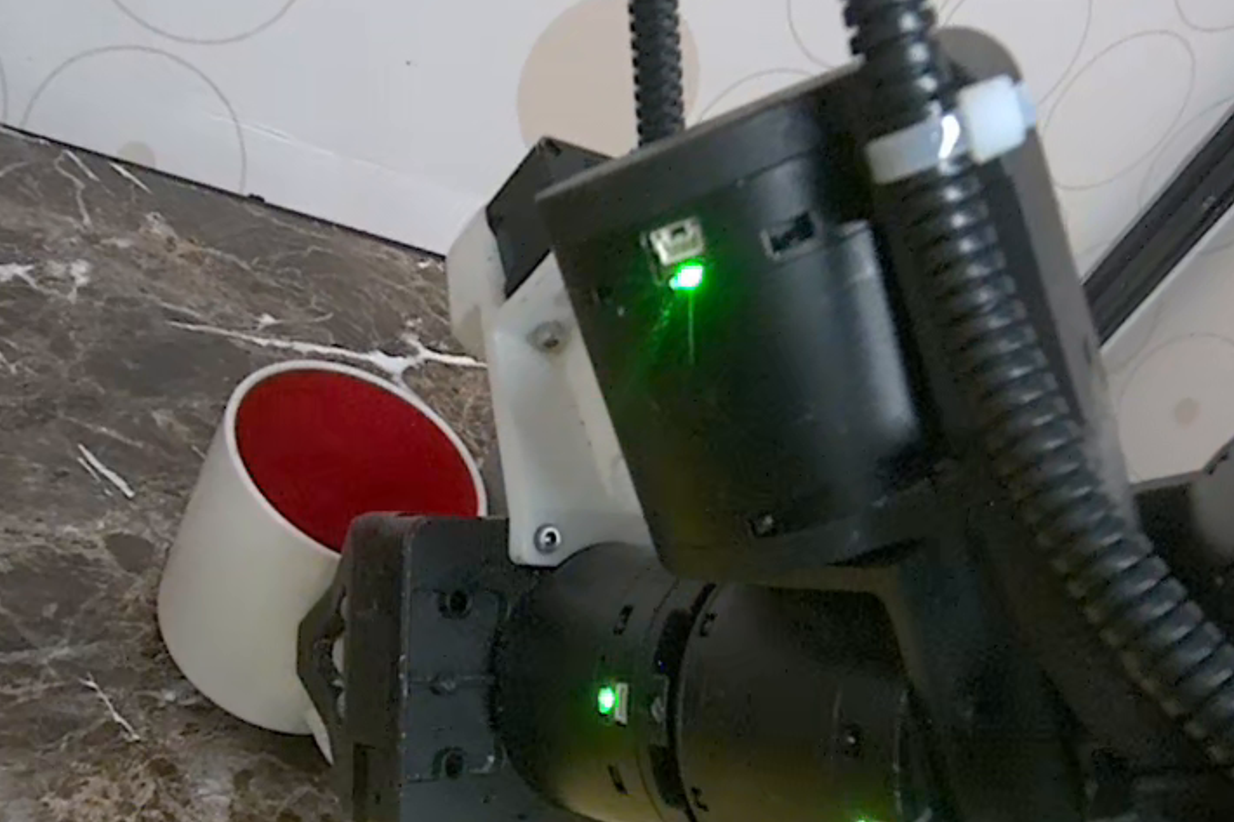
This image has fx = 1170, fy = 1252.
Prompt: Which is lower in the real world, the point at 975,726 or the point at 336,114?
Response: point at 336,114

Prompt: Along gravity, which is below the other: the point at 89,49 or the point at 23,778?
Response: point at 23,778

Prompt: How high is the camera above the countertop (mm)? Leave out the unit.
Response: 299

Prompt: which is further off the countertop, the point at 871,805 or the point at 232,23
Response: point at 871,805

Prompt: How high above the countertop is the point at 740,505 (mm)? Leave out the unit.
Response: 217

